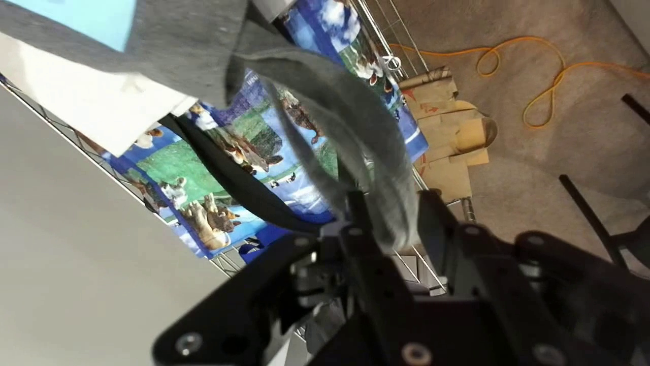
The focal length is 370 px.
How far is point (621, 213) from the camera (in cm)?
172.3
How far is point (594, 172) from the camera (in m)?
1.61
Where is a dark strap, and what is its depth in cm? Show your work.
Position in the image: (247, 189)
Edges: (227, 191), (244, 170)
Size in the image = sqrt((244 - 227)^2 + (191 - 170)^2) = 27 px
Physical size: about 3.5 cm
Distance from the camera = focal length * physical size / size in the image = 370 * 3.5 / 27 = 48.0 cm
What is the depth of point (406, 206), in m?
0.19
